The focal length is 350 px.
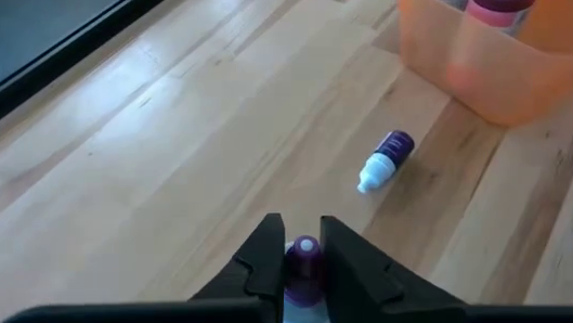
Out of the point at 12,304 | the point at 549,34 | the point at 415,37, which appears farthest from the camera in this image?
the point at 549,34

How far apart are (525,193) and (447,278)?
77 millimetres

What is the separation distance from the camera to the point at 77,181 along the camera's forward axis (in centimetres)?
25.9

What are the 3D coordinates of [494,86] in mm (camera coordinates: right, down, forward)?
(136, -49, 234)

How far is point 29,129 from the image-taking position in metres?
0.29

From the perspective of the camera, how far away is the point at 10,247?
232 mm

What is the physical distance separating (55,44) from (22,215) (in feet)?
0.58

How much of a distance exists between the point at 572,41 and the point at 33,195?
434 millimetres

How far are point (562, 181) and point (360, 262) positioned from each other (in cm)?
21.3

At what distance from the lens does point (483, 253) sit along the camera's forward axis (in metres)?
0.20

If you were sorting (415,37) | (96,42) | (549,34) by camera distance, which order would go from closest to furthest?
(415,37) < (549,34) < (96,42)

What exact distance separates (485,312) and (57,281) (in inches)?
9.91

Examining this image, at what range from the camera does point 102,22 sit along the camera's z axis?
0.35 meters

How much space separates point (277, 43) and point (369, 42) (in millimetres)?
81

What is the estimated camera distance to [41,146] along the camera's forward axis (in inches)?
11.12

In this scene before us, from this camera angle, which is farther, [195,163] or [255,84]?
[255,84]

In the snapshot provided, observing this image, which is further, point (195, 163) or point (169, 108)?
point (169, 108)

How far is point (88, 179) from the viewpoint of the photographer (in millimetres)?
259

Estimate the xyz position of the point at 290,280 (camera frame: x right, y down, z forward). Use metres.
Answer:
(0.001, 0.032, 0.093)

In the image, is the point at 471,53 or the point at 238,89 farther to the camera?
the point at 238,89

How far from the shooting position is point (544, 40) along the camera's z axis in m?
0.29

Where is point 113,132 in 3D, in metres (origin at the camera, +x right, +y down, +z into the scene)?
(-0.142, -0.023, 0.283)

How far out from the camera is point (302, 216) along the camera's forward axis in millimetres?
224
